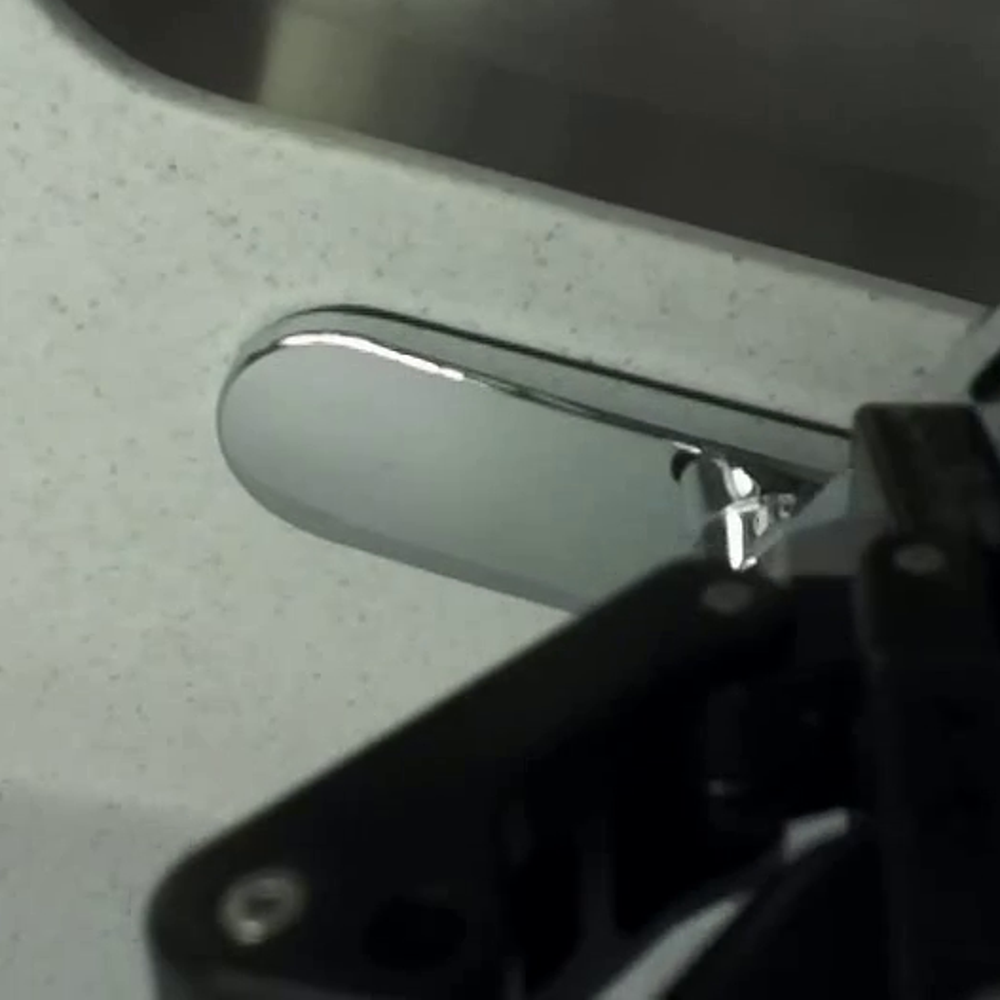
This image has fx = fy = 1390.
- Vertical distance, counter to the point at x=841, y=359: 0.0 centimeters.
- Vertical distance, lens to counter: 25.2 centimeters.
